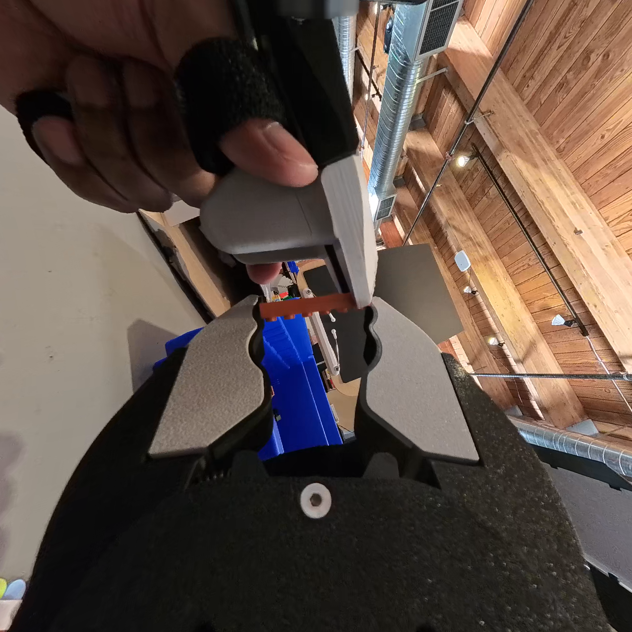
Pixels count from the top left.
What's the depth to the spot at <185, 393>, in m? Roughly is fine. 0.07 m
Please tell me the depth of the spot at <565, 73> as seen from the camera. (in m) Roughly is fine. 2.07 m
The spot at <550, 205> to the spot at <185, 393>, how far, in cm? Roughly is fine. 309 cm
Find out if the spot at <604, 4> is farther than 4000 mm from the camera No
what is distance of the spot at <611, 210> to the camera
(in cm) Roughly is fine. 209 cm
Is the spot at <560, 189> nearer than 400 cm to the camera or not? Yes
